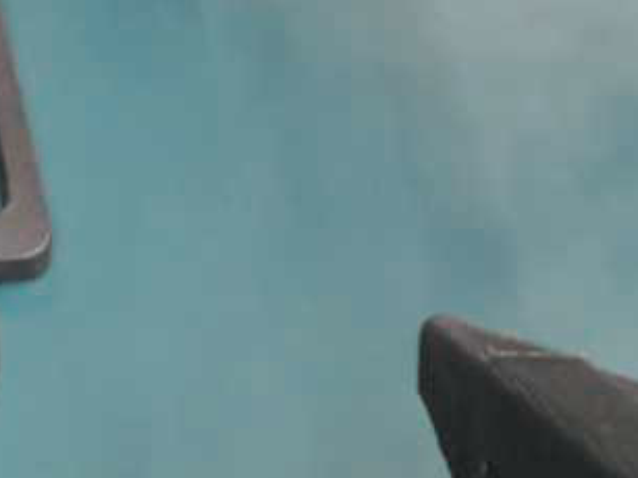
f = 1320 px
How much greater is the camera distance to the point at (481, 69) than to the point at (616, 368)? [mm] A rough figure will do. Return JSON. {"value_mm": 67}
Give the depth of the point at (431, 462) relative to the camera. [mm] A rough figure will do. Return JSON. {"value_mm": 317}
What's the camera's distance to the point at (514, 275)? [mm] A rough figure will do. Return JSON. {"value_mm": 364}
